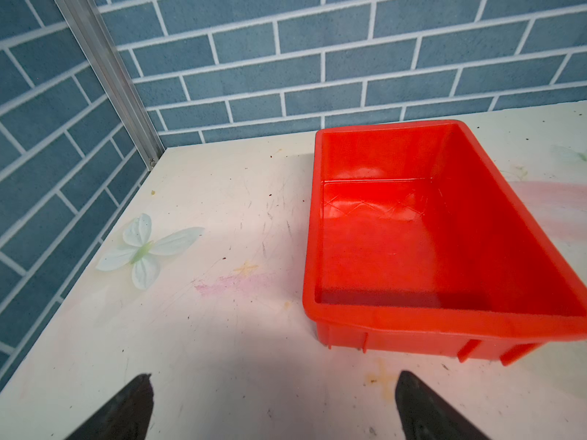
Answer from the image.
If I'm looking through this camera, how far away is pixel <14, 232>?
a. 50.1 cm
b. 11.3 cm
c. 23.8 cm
c
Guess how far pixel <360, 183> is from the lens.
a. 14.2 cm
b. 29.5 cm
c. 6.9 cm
b
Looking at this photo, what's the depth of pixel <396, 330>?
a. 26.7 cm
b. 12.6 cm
b
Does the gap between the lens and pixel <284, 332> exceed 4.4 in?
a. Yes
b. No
a
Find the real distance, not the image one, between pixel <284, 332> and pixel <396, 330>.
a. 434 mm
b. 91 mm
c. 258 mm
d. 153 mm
b
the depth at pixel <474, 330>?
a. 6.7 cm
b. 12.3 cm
b
